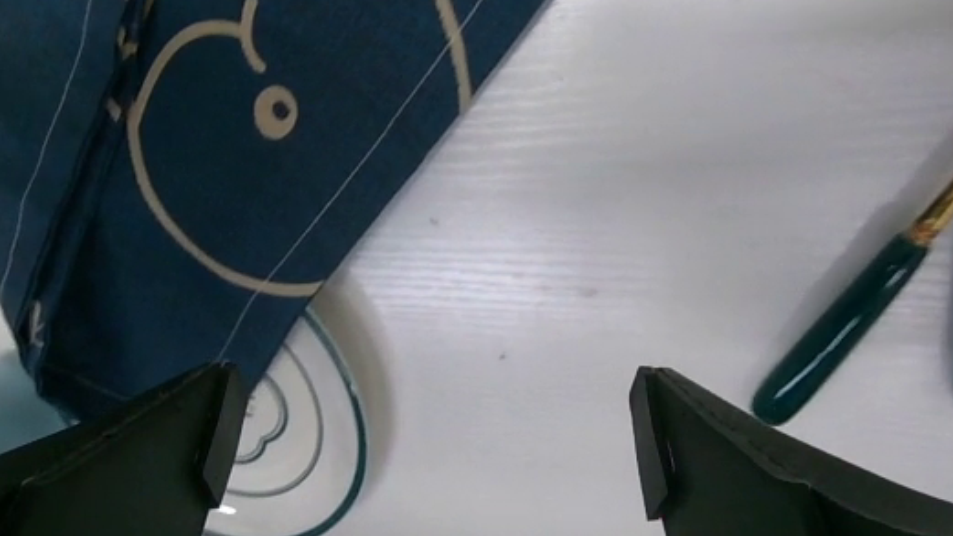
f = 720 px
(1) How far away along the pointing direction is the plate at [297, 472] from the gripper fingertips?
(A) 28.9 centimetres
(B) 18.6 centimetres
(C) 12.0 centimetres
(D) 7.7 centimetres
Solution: (D)
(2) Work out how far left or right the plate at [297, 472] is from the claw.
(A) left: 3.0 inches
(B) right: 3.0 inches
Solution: (A)
